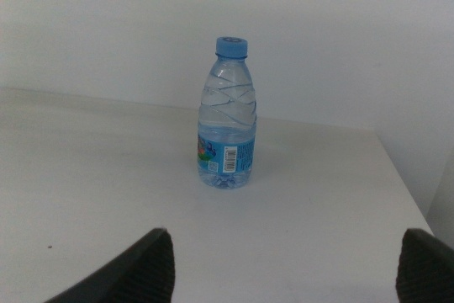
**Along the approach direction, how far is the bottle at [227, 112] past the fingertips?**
11.9 inches

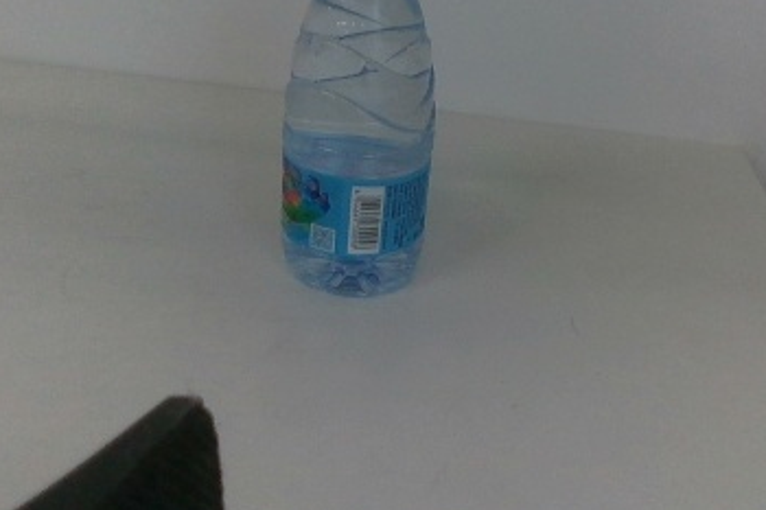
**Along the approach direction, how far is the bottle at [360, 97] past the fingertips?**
11.9 inches

